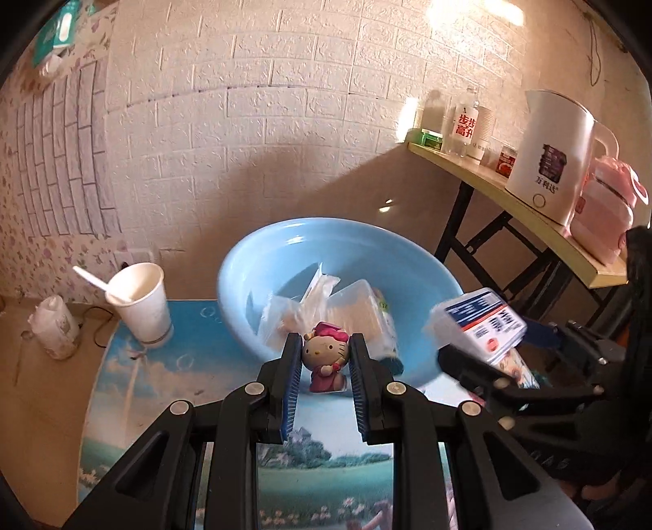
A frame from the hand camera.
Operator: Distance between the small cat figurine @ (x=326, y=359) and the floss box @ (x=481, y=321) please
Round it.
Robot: about 10 cm
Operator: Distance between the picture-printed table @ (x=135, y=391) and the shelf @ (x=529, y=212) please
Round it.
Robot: about 55 cm
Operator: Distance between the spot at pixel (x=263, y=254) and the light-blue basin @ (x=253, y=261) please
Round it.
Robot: about 2 cm
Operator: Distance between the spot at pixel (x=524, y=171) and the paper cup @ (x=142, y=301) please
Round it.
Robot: about 55 cm
